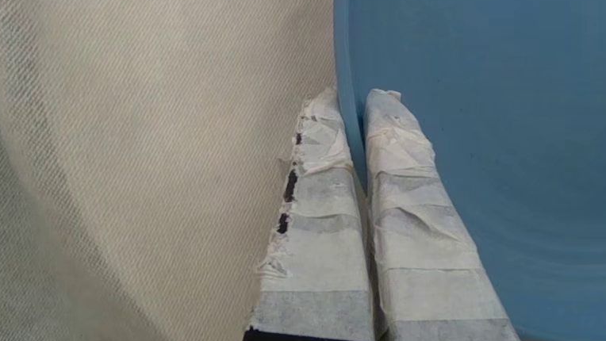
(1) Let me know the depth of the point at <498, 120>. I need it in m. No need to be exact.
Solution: That's 0.17 meters.
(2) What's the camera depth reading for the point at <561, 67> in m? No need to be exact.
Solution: About 0.17 meters from the camera.
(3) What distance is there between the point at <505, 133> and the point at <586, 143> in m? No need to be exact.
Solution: Just about 0.03 meters.
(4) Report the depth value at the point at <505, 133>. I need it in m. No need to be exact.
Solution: 0.17 meters.
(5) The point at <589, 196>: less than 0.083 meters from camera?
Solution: no
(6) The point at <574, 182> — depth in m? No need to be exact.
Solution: It's 0.19 meters away.
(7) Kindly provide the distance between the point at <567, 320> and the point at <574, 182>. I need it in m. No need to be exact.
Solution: About 0.05 meters apart.
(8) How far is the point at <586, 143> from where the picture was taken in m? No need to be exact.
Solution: Somewhere near 0.18 meters.
